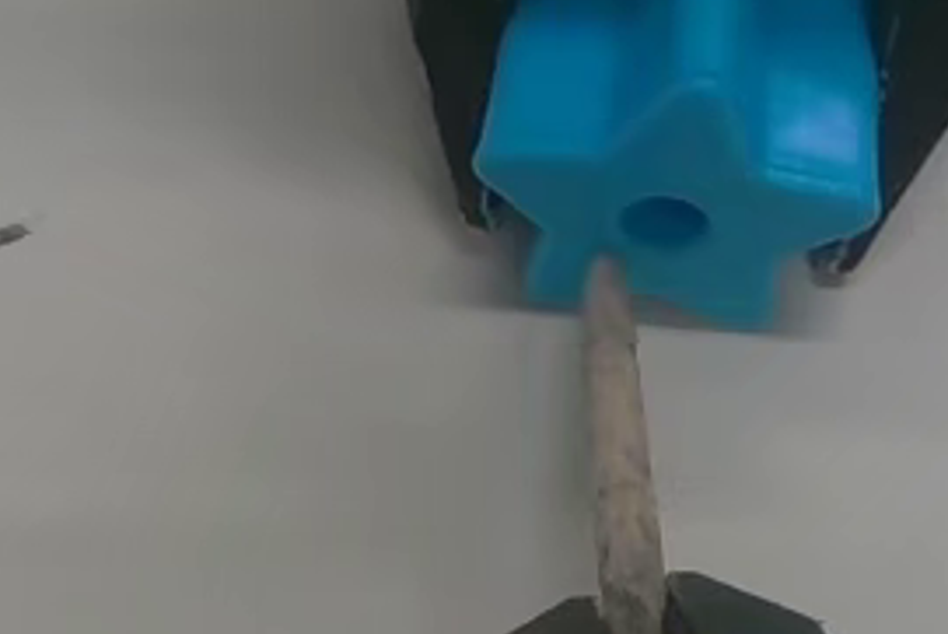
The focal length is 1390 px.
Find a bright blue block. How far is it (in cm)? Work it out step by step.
Location: (680, 127)
Edge pixels: (494, 78), (876, 78)
Size in pixels = 876 − 494 = 382 px
Physical size ≈ 3.3 cm
Depth = focal length × physical size / size in pixels = 1390 × 3.3 / 382 = 12.0 cm
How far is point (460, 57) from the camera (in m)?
0.12
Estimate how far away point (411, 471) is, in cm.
12.6
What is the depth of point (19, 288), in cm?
13.5
